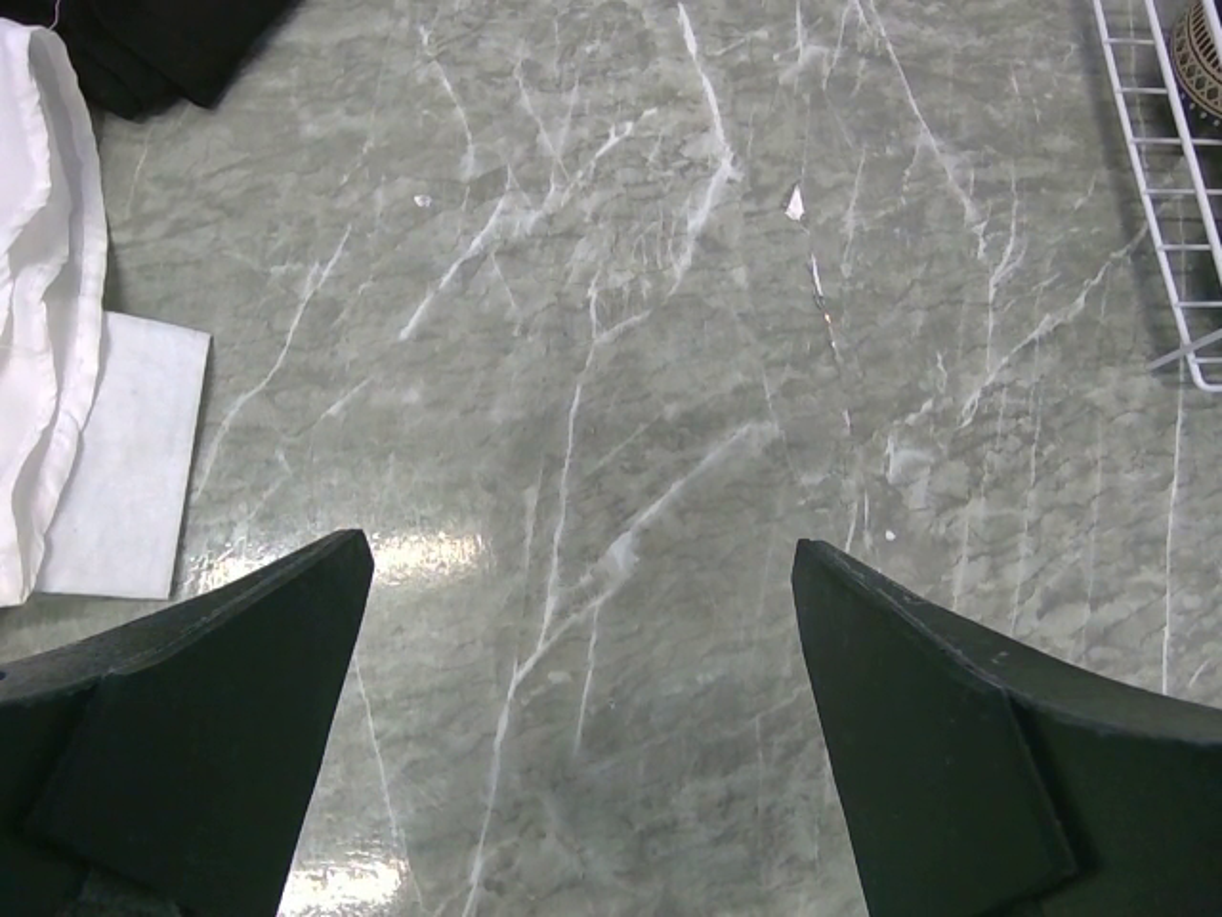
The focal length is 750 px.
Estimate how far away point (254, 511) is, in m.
0.294
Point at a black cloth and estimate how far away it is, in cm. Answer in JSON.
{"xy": [146, 56], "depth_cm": 30.9}
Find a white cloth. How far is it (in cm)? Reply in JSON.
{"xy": [111, 539], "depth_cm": 27.2}
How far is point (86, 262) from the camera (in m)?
0.294
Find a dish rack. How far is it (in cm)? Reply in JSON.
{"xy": [1177, 211], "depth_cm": 39.6}
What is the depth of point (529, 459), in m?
0.315
